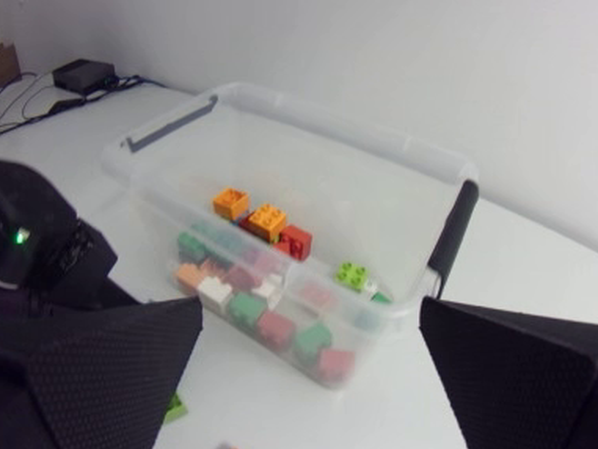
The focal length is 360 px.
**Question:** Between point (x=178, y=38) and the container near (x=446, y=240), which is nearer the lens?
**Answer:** the container near (x=446, y=240)

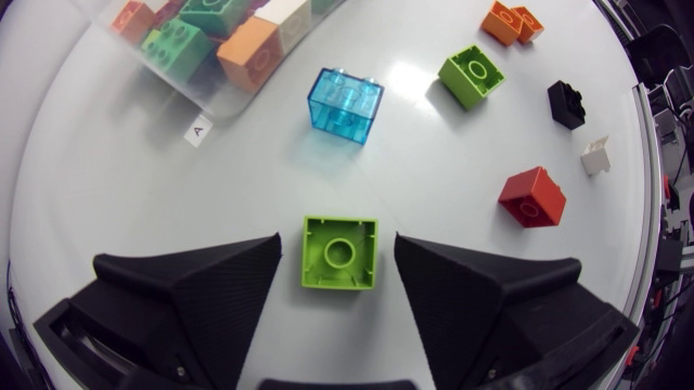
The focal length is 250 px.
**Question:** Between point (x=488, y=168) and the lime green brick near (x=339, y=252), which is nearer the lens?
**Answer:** the lime green brick near (x=339, y=252)

